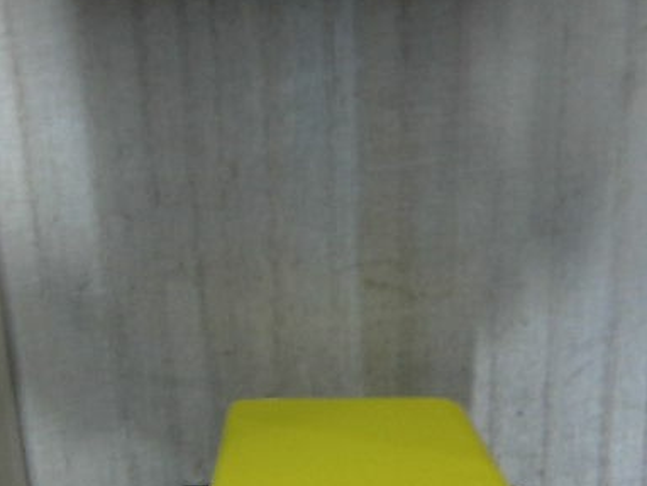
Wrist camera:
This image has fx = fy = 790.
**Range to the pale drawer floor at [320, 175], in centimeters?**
16.4

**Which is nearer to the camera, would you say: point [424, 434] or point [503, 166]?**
point [424, 434]

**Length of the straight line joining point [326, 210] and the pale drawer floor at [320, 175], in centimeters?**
0.8

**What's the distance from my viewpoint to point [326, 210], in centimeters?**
16.7

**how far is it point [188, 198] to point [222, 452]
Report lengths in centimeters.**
5.4

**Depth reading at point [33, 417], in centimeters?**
16.8

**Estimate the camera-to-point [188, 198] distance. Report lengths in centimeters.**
16.2

